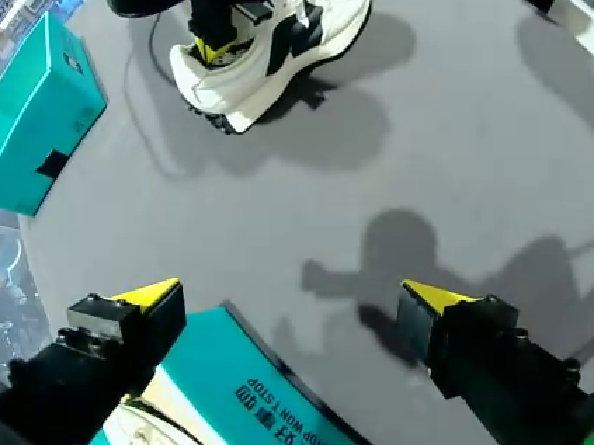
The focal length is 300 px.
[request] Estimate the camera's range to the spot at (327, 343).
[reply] That's 283 millimetres.
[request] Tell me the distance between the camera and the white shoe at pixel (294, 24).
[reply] 259 millimetres.
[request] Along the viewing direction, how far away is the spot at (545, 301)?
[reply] Roughly 228 millimetres.
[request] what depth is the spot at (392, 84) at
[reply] 301 millimetres.
